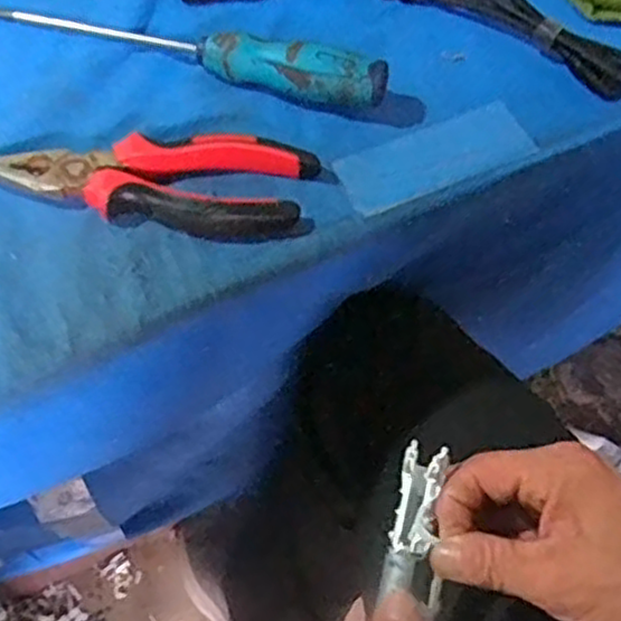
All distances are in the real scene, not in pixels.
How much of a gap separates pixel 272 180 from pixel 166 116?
7.4 cm

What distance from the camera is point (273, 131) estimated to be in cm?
42.5

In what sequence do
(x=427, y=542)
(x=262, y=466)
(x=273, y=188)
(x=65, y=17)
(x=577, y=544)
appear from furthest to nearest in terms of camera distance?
(x=262, y=466), (x=65, y=17), (x=273, y=188), (x=427, y=542), (x=577, y=544)

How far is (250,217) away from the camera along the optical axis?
38.1cm

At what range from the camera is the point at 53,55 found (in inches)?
17.51

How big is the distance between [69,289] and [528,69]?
0.972 feet

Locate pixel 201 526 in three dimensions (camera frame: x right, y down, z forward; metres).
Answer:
(-0.124, 0.247, 0.868)

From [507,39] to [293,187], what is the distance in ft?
0.571

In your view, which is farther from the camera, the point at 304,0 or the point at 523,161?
the point at 304,0

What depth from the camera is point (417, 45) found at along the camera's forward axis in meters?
0.466

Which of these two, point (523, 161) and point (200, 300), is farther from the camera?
point (523, 161)

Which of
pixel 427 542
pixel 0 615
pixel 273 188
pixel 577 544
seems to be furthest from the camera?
pixel 0 615

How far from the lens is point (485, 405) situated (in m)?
0.611

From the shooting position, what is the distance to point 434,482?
0.366 metres

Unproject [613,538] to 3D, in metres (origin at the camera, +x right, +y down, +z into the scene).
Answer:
(0.121, 0.091, 0.306)

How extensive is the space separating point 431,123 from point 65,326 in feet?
0.763

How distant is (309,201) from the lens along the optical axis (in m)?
0.402

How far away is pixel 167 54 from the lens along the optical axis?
17.42 inches

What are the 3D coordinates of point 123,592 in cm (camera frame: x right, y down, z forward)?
(-22.2, 33.4, 89.5)

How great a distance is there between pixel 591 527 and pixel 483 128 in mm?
232

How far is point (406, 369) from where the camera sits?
0.633 meters

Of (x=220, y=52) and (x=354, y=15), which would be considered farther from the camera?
(x=354, y=15)

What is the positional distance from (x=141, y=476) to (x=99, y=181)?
32.2 cm
